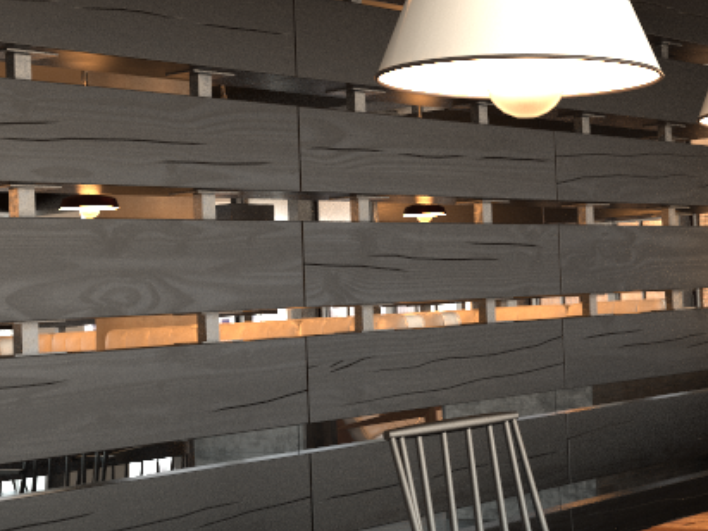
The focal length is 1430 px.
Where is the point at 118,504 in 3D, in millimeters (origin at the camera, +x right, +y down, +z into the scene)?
(-618, 690, 4853)

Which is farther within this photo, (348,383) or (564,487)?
(564,487)

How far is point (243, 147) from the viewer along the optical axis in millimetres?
5175

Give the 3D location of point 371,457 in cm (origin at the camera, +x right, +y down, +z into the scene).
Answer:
(7, 67, 544)

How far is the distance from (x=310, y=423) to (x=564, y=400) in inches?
49.7

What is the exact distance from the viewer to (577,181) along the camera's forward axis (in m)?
6.18

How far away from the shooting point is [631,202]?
639 centimetres

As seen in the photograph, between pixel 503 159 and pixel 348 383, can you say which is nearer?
pixel 348 383

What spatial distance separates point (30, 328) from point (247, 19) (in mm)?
1157

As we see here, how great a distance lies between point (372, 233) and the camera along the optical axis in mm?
5486

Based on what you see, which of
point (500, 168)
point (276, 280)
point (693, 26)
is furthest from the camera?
point (693, 26)

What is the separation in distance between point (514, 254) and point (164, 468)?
157cm

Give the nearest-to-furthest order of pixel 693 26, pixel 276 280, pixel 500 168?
pixel 276 280 < pixel 500 168 < pixel 693 26

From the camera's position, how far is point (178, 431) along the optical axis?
498 cm

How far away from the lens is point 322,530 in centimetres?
529

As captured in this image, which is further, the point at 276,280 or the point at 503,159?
the point at 503,159

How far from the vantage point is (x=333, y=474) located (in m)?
5.33

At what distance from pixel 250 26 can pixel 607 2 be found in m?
3.45

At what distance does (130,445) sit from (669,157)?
2749mm

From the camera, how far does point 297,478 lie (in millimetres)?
5240

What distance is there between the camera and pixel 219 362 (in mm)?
5082

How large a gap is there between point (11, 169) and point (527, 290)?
1993mm

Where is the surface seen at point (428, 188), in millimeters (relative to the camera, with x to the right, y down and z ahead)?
(252, -280, 5655)
